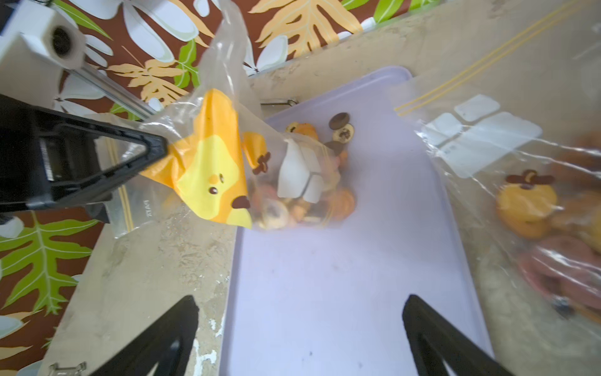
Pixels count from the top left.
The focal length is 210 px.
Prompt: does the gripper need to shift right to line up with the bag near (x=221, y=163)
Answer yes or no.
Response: no

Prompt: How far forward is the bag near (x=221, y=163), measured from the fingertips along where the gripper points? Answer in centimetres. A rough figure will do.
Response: 9 cm

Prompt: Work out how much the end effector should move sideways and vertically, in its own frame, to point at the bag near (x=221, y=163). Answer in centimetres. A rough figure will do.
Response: 6 cm left and 3 cm up

